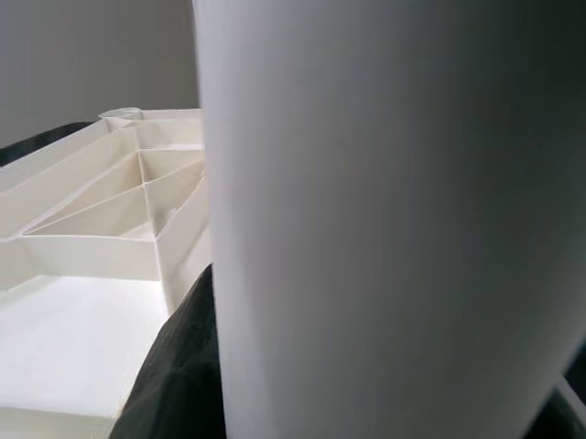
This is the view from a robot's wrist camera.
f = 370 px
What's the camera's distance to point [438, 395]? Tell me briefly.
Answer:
Maybe 82mm.
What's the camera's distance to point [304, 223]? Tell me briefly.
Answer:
Maybe 86mm.
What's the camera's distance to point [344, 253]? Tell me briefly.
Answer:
Maybe 81mm.
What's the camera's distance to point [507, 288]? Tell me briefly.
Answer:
Maybe 76mm.
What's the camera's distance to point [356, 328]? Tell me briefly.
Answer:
Maybe 81mm.
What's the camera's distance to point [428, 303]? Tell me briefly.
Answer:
Maybe 77mm.
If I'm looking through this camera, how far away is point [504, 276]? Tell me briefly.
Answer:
Estimated at 75mm.
